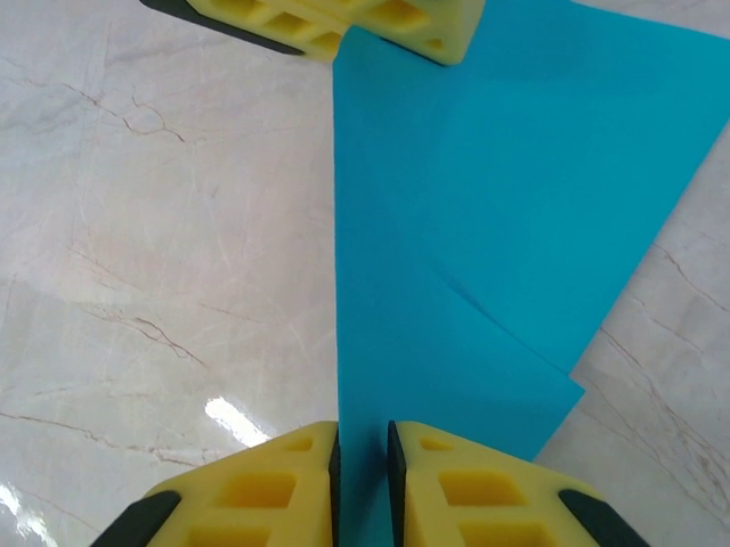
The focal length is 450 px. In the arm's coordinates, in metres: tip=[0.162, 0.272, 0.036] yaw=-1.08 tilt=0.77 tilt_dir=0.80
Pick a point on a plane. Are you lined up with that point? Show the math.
Plane: pixel (491, 194)
Spot straight below the gripper: (373, 441)
Error right in the picture ~ 0.030 m
Error up in the picture ~ 0.062 m
Picture right, in the arm's axes = (cos(yaw), sin(yaw)) = (cos(-1.08), sin(-1.08)) = (0.471, -0.882)
Picture up, in the arm's axes = (-sin(yaw), cos(yaw)) = (0.882, 0.471)
Move = error right * picture right + error up * picture up = 0.030 * (0.471, -0.882) + 0.062 * (0.882, 0.471) = (0.069, 0.003) m
New position = tip + move = (0.162, 0.272) + (0.069, 0.003) = (0.231, 0.275) m
Length of the move = sqrt(0.069**2 + 0.003**2) = 0.069 m
Lined up (within 0.02 m)? 0.069 >= 0.02, so no
